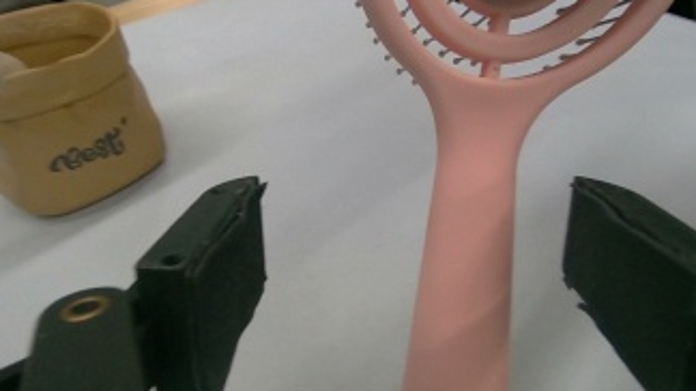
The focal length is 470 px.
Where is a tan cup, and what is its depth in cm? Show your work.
Pixel: (65, 132)
Opposite edges: (11, 14), (91, 202)
Size in pixels = √((91 − 11)² + (202 − 14)²) = 204 px
True size ≈ 9.9 cm
Distance = focal length × true size / size in pixels = 470 × 9.9 / 204 = 22.8 cm
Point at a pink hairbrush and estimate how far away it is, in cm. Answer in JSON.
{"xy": [450, 31], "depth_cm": 10.0}
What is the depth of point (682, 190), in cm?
23.9
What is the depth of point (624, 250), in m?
0.079
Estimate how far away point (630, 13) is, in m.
0.098
